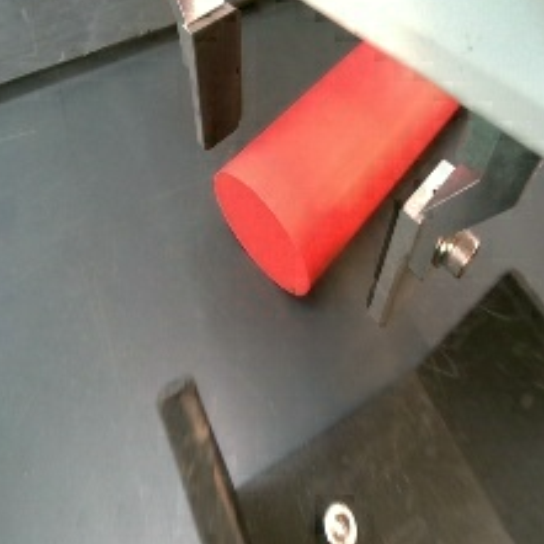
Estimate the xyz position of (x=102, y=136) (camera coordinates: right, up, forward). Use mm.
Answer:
(-92, 55, 208)

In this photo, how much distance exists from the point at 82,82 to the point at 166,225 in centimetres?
10.7

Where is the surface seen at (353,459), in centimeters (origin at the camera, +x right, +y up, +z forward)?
(2.7, -4.6, 12.5)

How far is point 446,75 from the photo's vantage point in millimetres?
69

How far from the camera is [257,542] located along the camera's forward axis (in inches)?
4.53

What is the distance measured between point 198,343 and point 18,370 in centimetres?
7.1

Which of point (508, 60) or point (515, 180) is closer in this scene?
point (508, 60)

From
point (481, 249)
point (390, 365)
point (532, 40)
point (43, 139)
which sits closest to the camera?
point (532, 40)

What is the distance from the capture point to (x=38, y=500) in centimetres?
12.8

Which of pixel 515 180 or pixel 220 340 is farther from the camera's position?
pixel 220 340

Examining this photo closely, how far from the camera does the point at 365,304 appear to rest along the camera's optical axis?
15.8cm

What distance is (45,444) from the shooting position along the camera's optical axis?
137mm

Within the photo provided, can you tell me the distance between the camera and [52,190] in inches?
7.54

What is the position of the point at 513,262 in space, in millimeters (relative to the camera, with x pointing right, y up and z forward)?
(104, 3, 165)

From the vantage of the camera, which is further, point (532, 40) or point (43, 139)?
point (43, 139)

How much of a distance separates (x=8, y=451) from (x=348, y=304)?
0.439 feet

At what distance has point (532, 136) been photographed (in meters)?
0.062

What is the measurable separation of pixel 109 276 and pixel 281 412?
0.088 meters

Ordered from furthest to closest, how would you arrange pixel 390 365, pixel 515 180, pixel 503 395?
1. pixel 390 365
2. pixel 503 395
3. pixel 515 180

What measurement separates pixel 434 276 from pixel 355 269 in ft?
0.108

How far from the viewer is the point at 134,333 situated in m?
0.155

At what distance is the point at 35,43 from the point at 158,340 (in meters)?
0.164

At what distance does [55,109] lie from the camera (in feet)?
0.719
